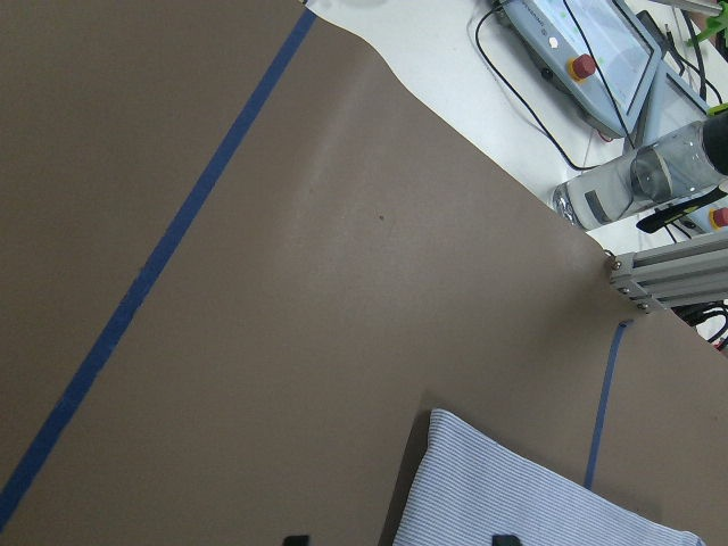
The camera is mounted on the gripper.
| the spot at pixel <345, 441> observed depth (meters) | 0.352 |
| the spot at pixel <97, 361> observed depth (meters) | 0.286 |
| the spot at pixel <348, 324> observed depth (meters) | 0.369 |
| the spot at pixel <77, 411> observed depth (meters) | 0.277 |
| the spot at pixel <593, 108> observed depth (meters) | 0.704 |
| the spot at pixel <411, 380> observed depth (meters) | 0.387 |
